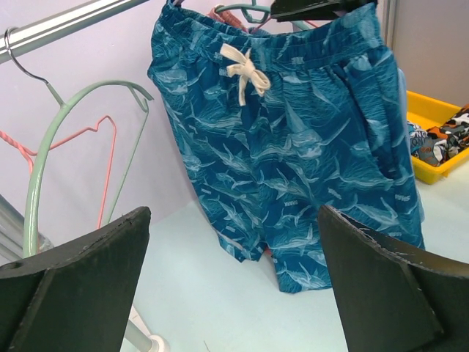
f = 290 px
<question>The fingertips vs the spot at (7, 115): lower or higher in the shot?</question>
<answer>The fingertips are lower in the shot.</answer>
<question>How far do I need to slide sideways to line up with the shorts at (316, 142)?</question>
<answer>For the shorts: 106 mm right.</answer>
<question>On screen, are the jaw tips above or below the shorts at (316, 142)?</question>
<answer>In the image, the jaw tips are below the shorts at (316, 142).</answer>
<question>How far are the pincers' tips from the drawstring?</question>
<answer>279 mm from the fingertips.</answer>
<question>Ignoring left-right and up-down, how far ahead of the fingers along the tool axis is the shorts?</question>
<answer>I'd say 190 mm.</answer>
